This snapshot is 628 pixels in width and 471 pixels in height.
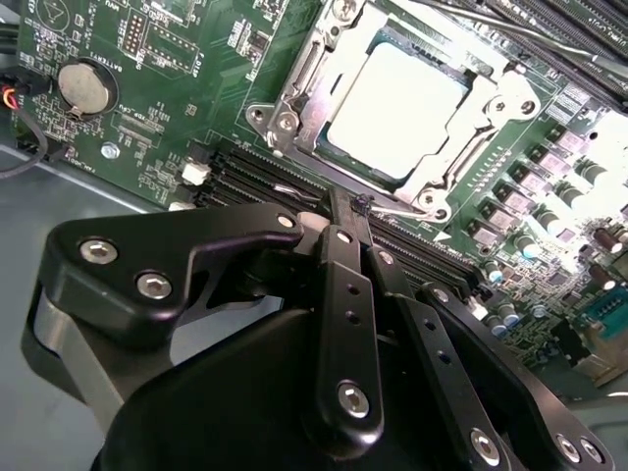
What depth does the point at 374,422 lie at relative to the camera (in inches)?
2.42

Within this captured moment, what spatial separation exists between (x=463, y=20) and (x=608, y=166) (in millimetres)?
91

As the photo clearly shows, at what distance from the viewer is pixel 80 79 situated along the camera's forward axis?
0.152 meters

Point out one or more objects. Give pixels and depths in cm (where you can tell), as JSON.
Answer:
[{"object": "thin wire locking lever", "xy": [392, 208]}, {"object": "green board", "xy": [148, 147], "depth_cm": 17.2}, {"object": "cpu cover", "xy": [319, 59], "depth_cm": 14.4}]

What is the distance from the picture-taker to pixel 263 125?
0.535 feet

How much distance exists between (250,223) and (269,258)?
1.1cm

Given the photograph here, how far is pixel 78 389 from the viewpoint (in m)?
0.074

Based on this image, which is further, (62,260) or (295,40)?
(295,40)

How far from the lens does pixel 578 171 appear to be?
16.7 cm

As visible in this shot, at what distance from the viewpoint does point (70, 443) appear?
26.6 cm

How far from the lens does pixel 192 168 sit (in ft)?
0.514

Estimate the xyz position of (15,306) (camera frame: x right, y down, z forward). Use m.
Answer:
(-0.184, 0.045, 0.238)

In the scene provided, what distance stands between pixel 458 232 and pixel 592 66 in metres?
0.082

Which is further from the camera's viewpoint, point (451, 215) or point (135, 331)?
point (451, 215)

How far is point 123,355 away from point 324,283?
0.044m

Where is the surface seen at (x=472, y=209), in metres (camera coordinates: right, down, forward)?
(0.074, -0.011, 0.179)

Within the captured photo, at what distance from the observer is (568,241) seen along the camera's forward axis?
0.609ft

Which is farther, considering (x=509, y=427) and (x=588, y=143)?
(x=588, y=143)
